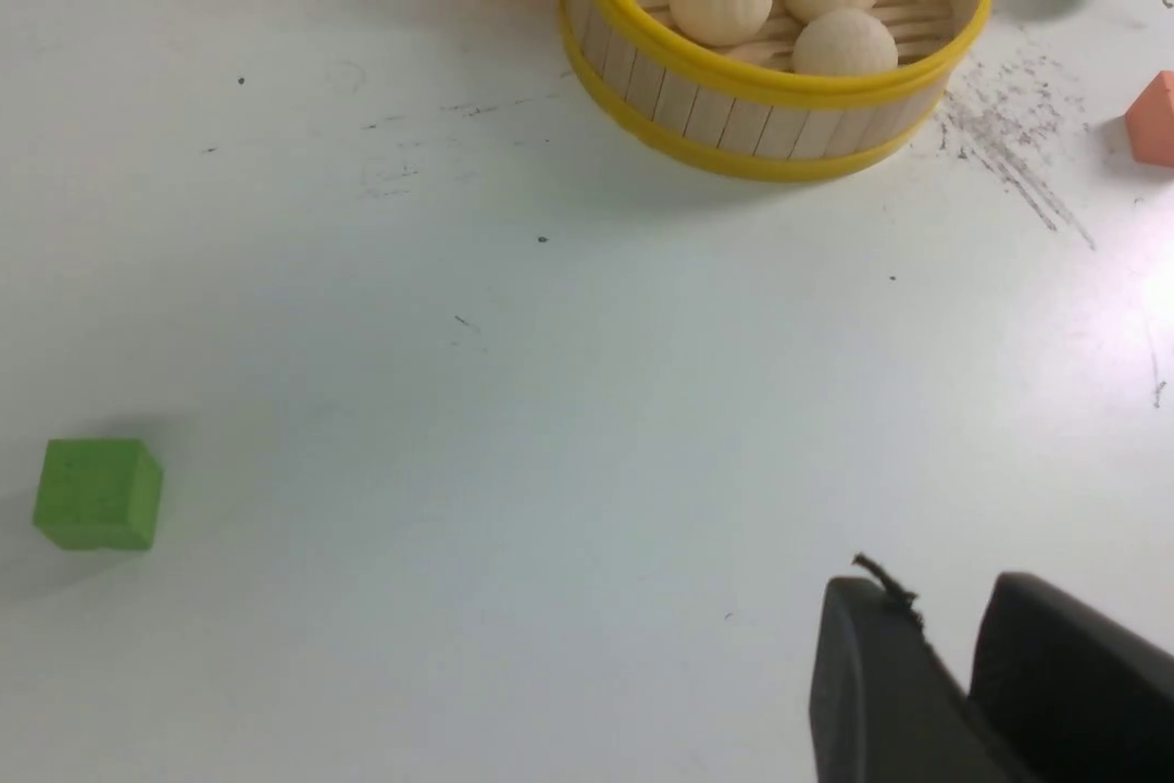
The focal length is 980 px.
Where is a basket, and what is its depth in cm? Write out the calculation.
Position in the image: (750, 121)
Opposite edges: (587, 90), (943, 90)
Apparent span = 943 - 587 = 356 px
Actual span ≈ 18.1 cm
Distance from the camera = focal length · actual span / apparent span = 980 · 18.1 / 356 = 49.8 cm
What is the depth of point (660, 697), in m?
0.390
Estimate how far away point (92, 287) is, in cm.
45.3
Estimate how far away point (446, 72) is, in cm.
53.1
